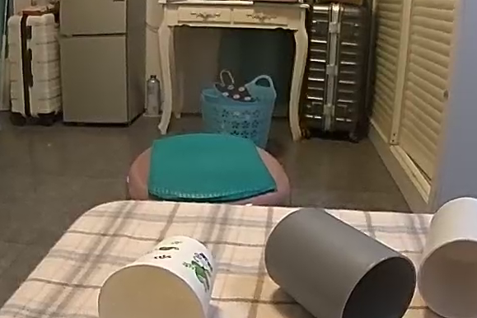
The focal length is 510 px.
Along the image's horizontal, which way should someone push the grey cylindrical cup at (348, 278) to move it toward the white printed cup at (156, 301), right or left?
Left

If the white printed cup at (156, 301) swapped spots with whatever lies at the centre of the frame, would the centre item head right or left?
Left

